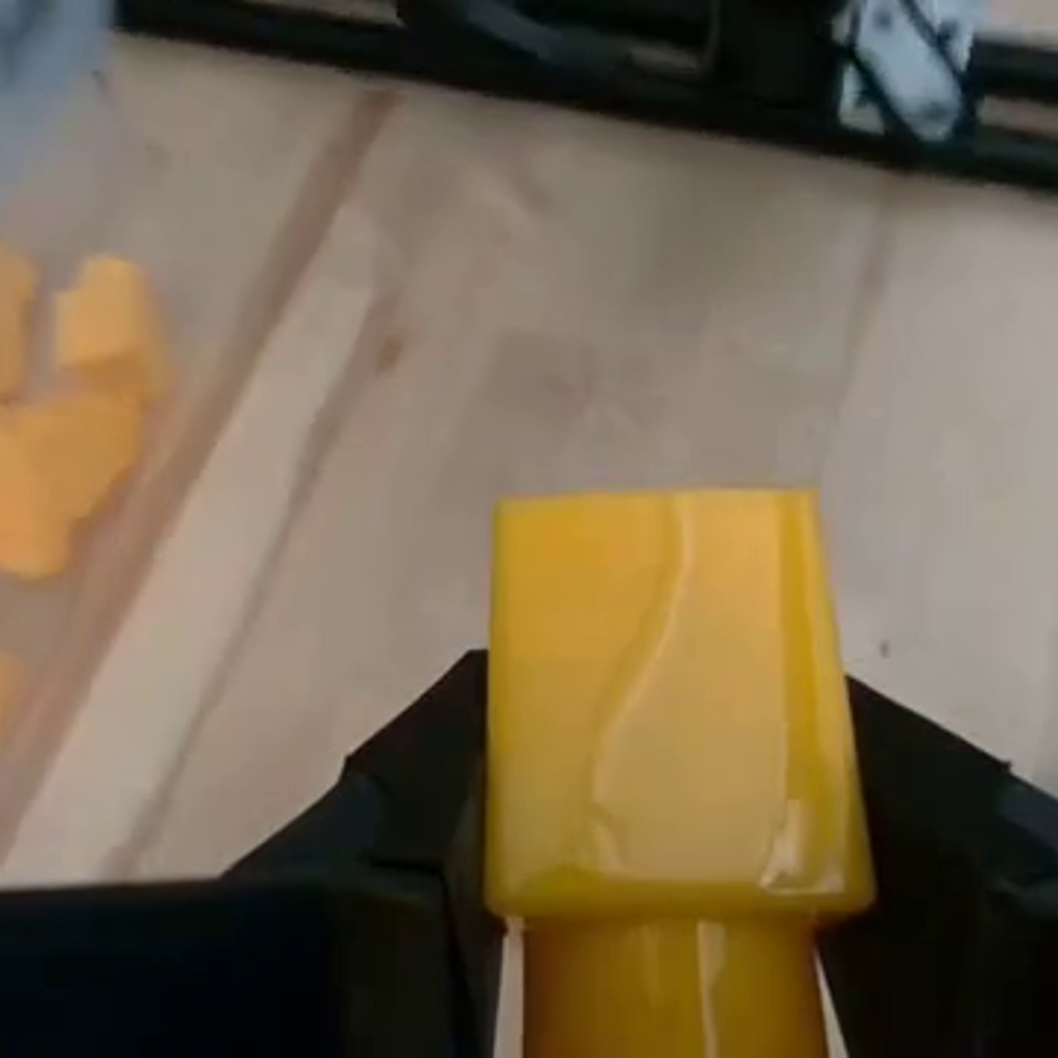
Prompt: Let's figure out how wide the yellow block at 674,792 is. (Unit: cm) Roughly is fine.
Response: Approximately 3cm.

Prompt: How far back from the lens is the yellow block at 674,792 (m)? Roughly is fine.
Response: I'd estimate 0.08m.

